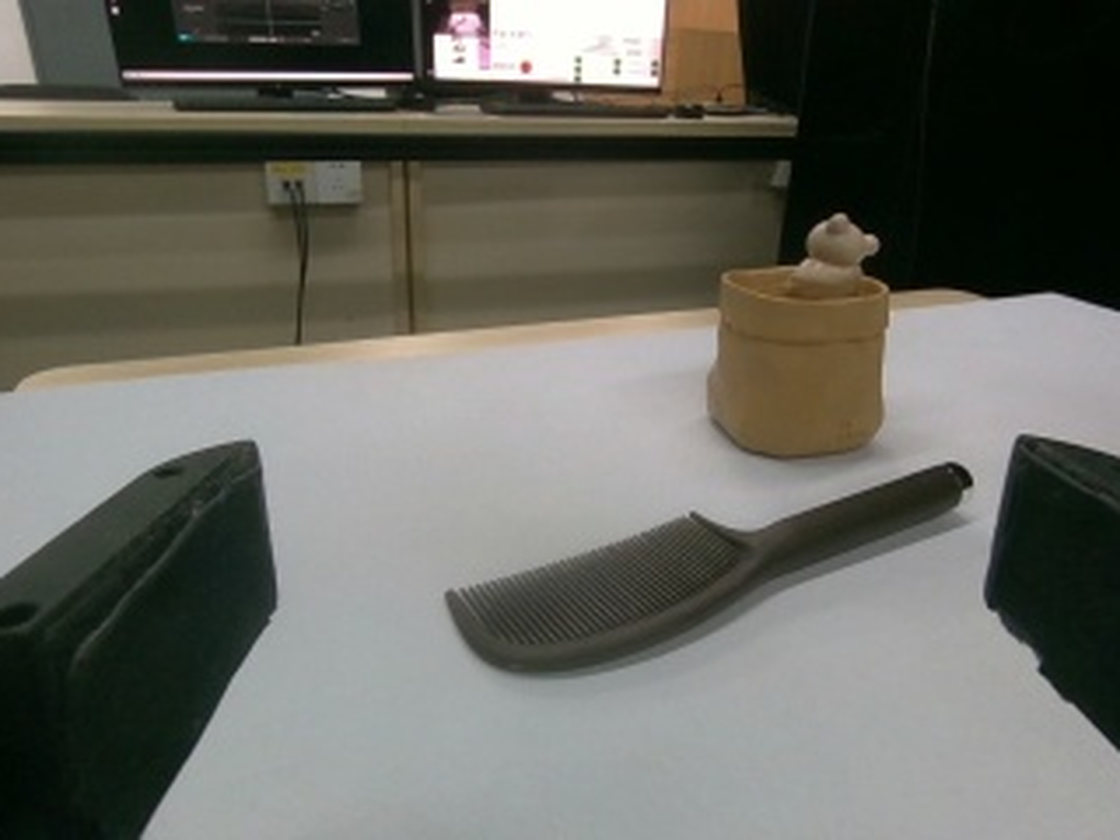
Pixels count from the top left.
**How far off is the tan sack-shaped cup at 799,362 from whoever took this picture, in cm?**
33.4 centimeters

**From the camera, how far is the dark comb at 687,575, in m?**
0.258 meters

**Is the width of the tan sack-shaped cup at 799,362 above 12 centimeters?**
Nope

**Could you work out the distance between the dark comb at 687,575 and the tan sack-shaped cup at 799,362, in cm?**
12.6 centimeters

